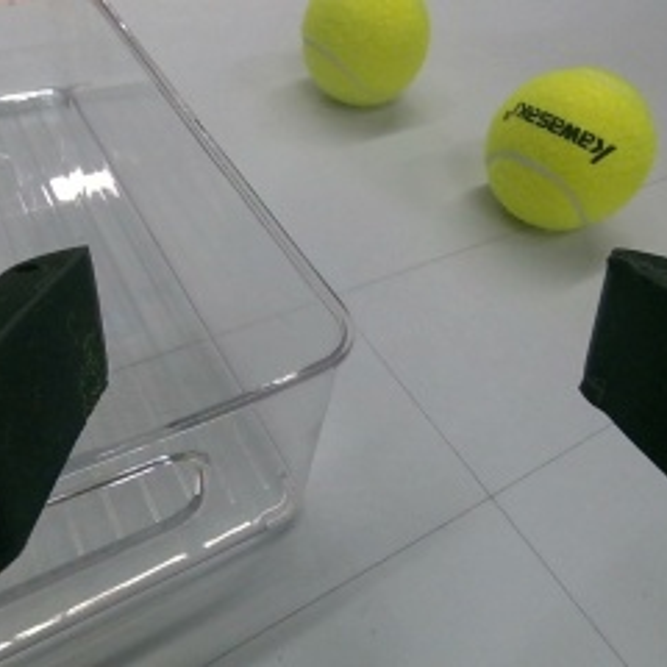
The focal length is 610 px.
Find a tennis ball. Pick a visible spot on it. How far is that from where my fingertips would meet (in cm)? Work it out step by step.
Where the fingertips would meet: pixel (334, 307), depth ≈ 10.8 cm
Tennis ball: pixel (571, 132), depth ≈ 22.9 cm
Forward = object depth - fingertip depth = 22.9 - 10.8 = 12.1 cm
Right of the fingertips ≈ 9.5 cm
Down from the fingertips ≈ -7.2 cm
Distance = sqrt(forward^2 + right^2 + down^2) = sqrt(12.1^2 + 9.5^2 + (-7.2)^2) = 17.0 cm
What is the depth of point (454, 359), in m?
0.21
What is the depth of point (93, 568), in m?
0.15
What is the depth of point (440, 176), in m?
0.29
